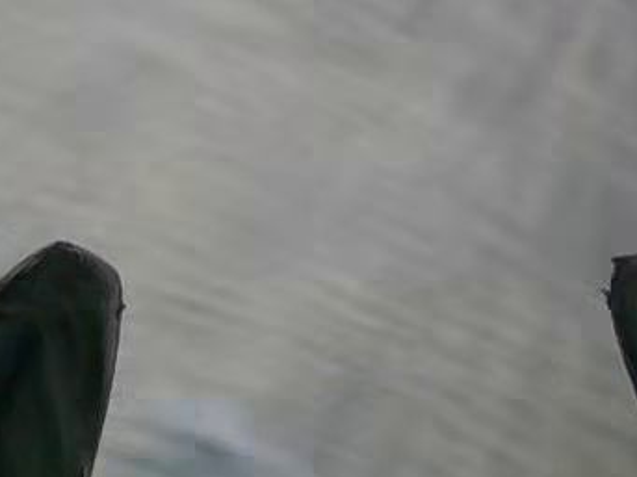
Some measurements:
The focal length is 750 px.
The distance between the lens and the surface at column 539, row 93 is 18.2 inches.
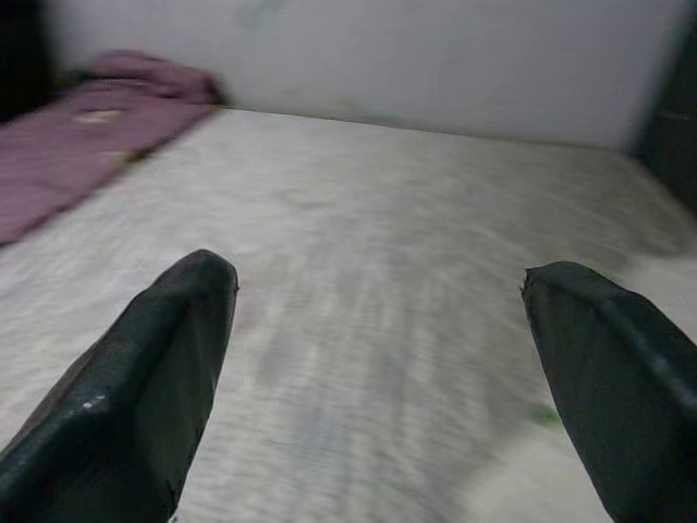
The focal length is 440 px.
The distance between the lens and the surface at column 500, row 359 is 23.8 inches.
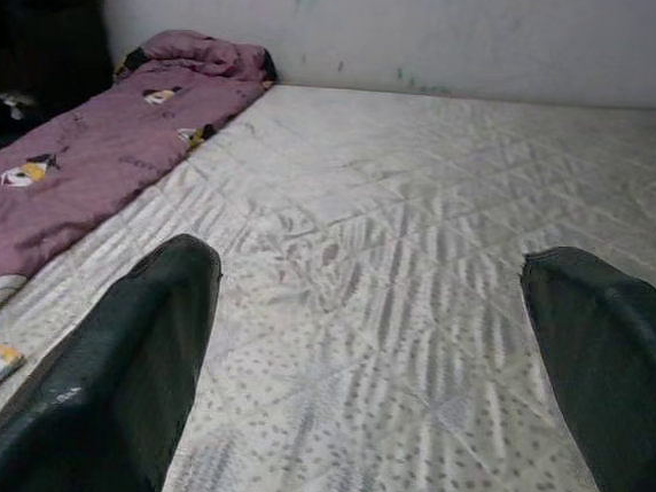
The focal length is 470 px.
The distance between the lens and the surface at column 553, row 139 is 43.6 inches.
